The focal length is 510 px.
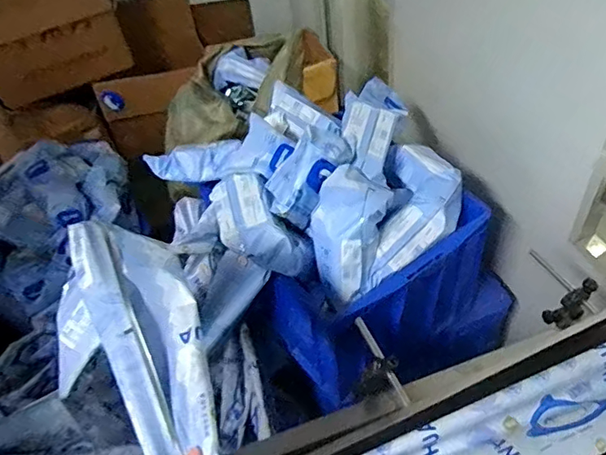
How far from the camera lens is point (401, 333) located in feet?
3.643

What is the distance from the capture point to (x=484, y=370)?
694 mm

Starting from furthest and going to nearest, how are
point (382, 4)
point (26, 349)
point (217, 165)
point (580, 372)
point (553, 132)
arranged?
1. point (382, 4)
2. point (553, 132)
3. point (26, 349)
4. point (217, 165)
5. point (580, 372)

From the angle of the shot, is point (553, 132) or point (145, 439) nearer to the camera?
point (145, 439)

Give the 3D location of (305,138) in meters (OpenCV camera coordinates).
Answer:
(0.008, -0.176, 1.032)

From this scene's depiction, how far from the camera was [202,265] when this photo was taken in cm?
129.3

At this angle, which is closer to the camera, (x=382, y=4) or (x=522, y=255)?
(x=522, y=255)

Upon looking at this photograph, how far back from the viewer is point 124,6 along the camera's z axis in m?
2.243

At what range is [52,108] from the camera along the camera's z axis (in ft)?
7.332

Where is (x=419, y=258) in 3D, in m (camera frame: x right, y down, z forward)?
(0.236, 0.063, 1.018)

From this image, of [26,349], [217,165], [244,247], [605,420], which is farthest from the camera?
[26,349]

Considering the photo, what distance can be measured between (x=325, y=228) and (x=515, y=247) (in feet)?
2.019

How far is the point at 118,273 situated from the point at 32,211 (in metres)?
1.157

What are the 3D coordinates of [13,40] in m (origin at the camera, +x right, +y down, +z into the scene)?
(-1.058, -0.694, 2.091)

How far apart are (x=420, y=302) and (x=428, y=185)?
259mm

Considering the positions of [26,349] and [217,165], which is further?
[26,349]

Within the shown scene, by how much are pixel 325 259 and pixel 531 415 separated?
51.6cm

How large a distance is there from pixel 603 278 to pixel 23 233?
1.551 m

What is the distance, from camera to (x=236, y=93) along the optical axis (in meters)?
1.717

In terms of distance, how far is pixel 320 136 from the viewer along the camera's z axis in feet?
3.341

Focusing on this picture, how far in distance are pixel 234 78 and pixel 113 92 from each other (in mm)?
816

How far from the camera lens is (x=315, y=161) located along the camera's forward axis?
1.018m

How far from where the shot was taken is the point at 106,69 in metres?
2.233
